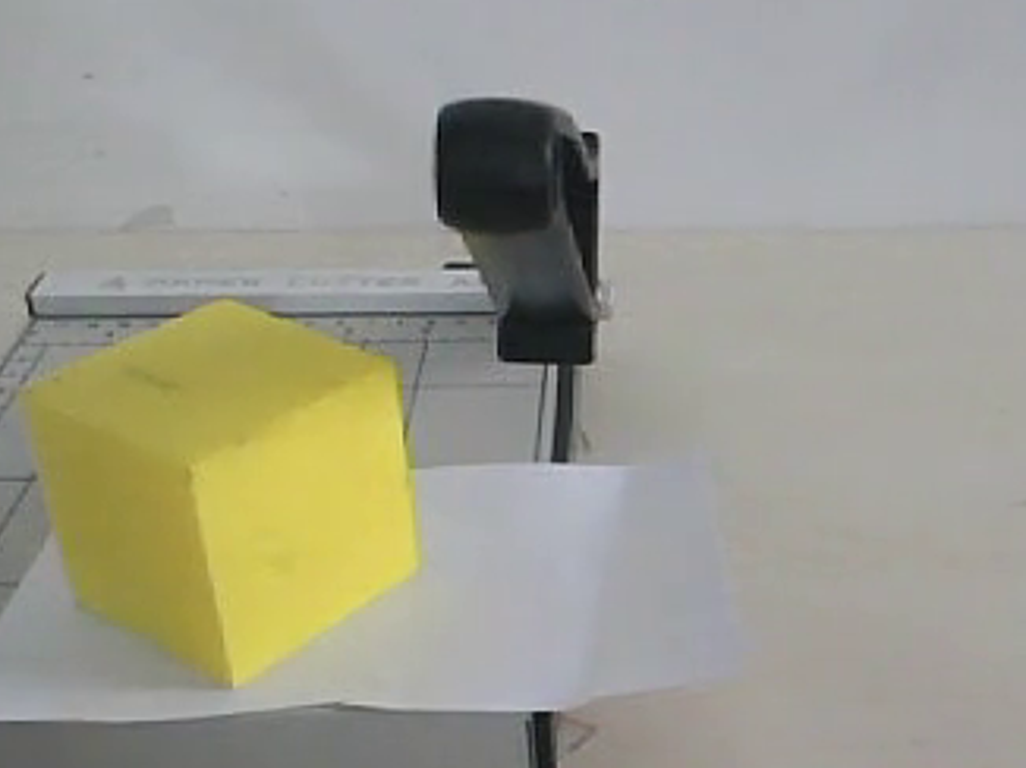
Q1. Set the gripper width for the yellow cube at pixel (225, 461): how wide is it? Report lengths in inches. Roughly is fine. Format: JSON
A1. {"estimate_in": 4}

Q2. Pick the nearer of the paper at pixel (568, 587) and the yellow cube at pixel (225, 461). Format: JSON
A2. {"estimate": "yellow cube"}

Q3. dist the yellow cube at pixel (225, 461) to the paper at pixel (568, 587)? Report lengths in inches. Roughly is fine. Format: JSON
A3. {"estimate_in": 4}

